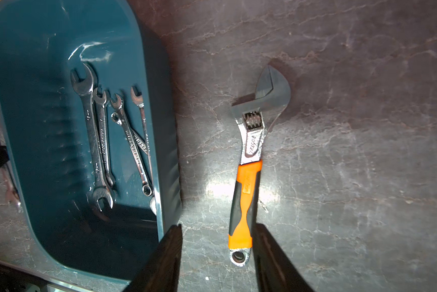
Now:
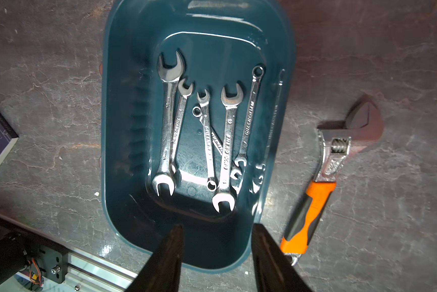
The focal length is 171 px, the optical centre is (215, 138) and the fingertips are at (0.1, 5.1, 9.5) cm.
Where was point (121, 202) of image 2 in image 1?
[59, 229]
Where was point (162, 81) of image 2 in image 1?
[79, 95]
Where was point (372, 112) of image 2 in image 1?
[274, 75]
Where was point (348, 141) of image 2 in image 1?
[259, 113]
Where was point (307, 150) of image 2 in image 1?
[229, 132]
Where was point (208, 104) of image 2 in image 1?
[122, 108]
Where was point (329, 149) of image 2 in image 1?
[244, 125]
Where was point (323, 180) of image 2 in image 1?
[247, 162]
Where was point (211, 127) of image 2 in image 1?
[133, 130]
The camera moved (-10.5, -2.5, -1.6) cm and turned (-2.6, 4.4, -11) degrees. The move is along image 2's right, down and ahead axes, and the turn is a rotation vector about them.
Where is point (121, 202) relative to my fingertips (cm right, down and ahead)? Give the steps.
Match in image 1: (59, 229)
Lens distortion: small
Without the rotation = (59, 229) rotated by (2.6, -4.4, 11) degrees = (21, 192)
Parallax in x = 21 - 121 = -100 px
Pixels from centre = 21 - 215 = -194 px
Depth = (focal length * move right - pixels from centre * move ahead) / parallax = (171 * (-10.5) - (-194) * (-1.6)) / (-100) = (-1795.5 - 310.4) / (-100) = -2105.9 / (-100) = 21.1 cm
Right of the camera ≈ -11.6 cm
Down from the camera ≈ 7.3 cm
Offset = (right, down, depth) - fingertips = (-11.6, 7.3, 21.1) - (0.1, 5.1, 9.5) = (-11.7, 2.2, 11.6) cm
Between the fingers? no
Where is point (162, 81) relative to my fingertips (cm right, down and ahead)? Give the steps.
Match in image 1: (79, 95)
Lens distortion: small
Without the rotation = (79, 95) rotated by (2.6, -4.4, 11) degrees = (66, 55)
Parallax in x = 66 - 162 = -96 px
Pixels from centre = 66 - 215 = -149 px
Depth = (focal length * move right - pixels from centre * move ahead) / parallax = (171 * (-10.5) - (-149) * (-1.6)) / (-96) = (-1795.5 - 238.4) / (-96) = -2033.9 / (-96) = 21.2 cm
Right of the camera ≈ -6.5 cm
Down from the camera ≈ -6.6 cm
Offset = (right, down, depth) - fingertips = (-6.5, -6.6, 21.2) - (0.1, 5.1, 9.5) = (-6.6, -11.7, 11.7) cm
Between the fingers? no
